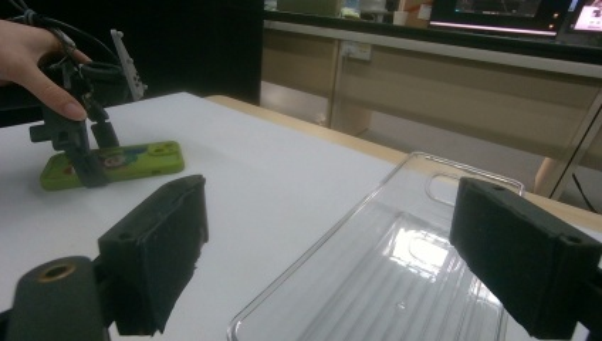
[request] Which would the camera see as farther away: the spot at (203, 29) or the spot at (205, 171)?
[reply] The spot at (203, 29)
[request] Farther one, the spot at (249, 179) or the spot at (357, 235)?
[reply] The spot at (249, 179)
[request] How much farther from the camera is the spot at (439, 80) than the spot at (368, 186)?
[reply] 1092 mm
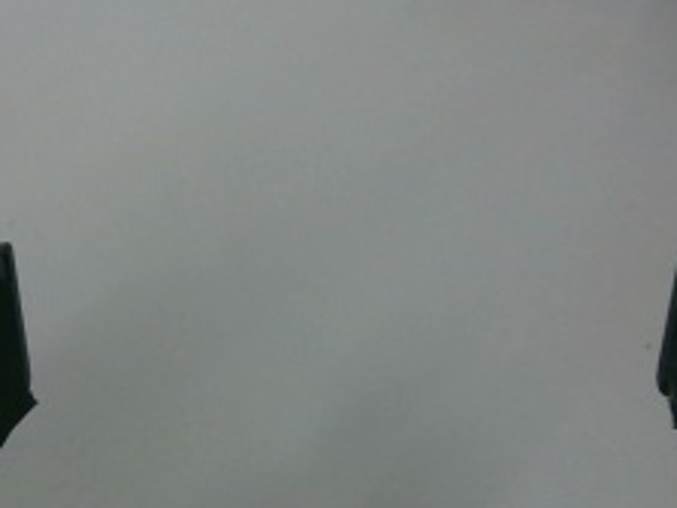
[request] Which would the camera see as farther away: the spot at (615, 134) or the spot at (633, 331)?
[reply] The spot at (615, 134)
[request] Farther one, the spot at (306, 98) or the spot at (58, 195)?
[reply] The spot at (306, 98)
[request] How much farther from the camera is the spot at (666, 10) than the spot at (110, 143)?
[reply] 67 mm
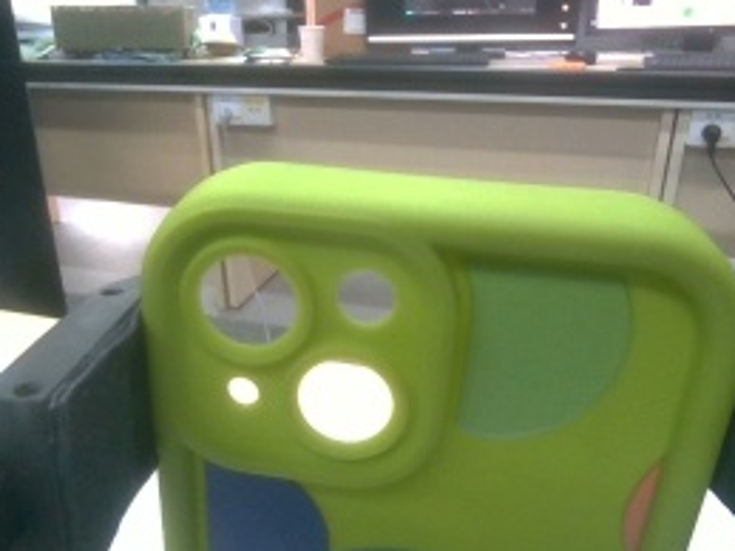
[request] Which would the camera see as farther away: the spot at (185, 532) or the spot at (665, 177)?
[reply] The spot at (665, 177)
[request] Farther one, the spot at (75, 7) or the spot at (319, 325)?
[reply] The spot at (75, 7)
